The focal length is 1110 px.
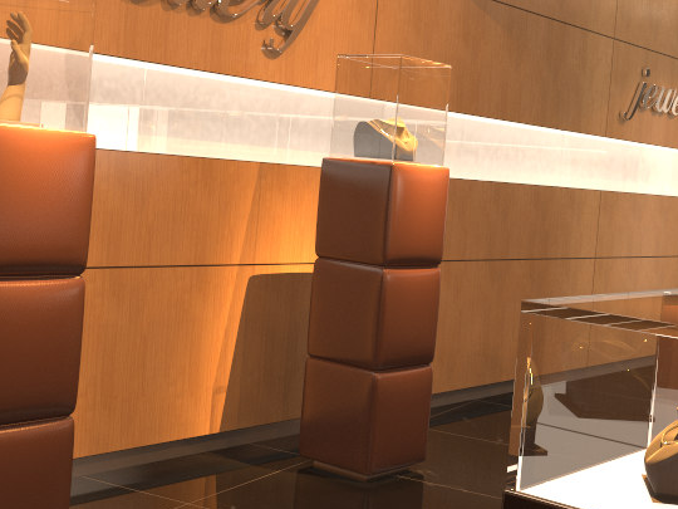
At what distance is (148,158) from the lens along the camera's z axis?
5087mm

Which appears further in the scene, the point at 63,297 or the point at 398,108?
the point at 398,108

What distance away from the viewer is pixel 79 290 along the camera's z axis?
3.92m

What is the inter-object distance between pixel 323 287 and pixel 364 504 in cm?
107

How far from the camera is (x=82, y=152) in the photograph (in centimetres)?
385

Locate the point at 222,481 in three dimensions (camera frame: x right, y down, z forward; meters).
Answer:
(-0.52, 1.02, 5.13)

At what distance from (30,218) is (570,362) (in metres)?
2.21

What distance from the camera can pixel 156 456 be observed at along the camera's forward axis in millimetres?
5398

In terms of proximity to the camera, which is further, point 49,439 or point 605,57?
point 605,57

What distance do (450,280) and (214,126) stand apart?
86.0 inches

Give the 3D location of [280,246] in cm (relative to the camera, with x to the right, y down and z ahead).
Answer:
(-30, -4, 578)

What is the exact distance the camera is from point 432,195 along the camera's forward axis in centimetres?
534

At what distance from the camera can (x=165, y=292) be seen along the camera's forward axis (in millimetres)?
5249

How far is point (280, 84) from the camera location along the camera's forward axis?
18.6 feet

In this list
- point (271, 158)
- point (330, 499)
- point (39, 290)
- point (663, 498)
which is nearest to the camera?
point (663, 498)

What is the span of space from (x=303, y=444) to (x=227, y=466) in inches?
14.9

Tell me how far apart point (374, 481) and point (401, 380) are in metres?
0.49

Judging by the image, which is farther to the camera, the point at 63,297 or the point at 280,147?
the point at 280,147

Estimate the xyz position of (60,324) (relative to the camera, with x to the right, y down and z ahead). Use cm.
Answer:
(-93, 23, 386)

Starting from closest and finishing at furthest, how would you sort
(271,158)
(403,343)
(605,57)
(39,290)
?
(39,290), (403,343), (271,158), (605,57)

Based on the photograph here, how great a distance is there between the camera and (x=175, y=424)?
17.7 ft

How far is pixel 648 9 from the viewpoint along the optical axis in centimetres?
858

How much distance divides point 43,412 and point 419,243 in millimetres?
2079
